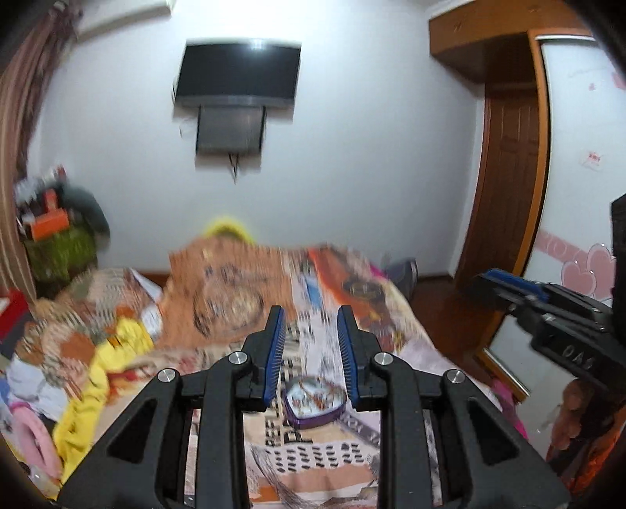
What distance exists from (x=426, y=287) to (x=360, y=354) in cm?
225.3

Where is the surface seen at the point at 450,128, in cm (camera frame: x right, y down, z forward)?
(114.9, -104.6, 159.7)

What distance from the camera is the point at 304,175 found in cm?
147.8

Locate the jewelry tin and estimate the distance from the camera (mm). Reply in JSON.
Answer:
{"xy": [314, 403], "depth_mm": 319}

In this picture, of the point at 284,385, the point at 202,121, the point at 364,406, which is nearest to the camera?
the point at 364,406

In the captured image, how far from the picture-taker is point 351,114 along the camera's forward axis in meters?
1.39

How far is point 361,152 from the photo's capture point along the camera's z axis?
4.955 feet

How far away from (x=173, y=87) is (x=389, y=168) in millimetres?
1571

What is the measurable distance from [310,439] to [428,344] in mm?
419

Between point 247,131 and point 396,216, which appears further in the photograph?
point 396,216

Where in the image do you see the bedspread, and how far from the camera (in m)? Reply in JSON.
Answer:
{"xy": [235, 297], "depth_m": 0.674}

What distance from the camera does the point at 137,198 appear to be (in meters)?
1.21

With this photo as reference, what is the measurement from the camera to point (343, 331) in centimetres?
9.8

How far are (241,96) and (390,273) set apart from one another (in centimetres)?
154.3

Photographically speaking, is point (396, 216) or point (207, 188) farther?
point (396, 216)

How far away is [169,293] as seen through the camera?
2.153 feet

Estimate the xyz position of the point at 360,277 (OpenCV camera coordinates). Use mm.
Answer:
(171, 92, 880)

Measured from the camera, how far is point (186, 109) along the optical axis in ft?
3.66

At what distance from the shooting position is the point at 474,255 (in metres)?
1.84
